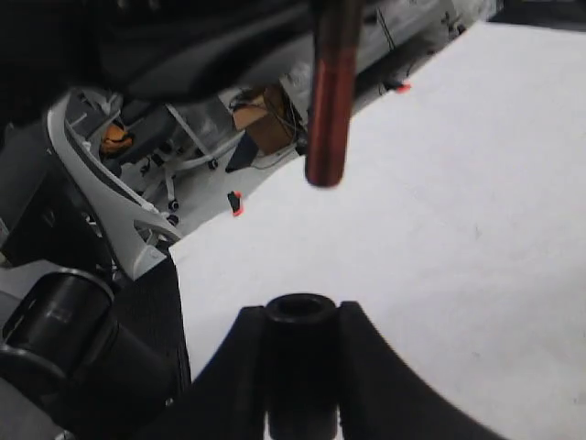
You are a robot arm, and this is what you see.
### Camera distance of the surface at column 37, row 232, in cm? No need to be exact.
About 105 cm.

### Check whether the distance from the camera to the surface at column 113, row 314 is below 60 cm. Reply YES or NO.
YES.

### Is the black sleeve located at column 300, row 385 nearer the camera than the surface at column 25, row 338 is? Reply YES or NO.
YES.

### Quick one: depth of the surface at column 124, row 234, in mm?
Somewhere near 1073 mm.

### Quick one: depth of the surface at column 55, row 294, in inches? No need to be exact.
I'd estimate 16 in.

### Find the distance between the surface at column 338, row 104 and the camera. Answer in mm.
The camera is 91 mm from the surface at column 338, row 104.

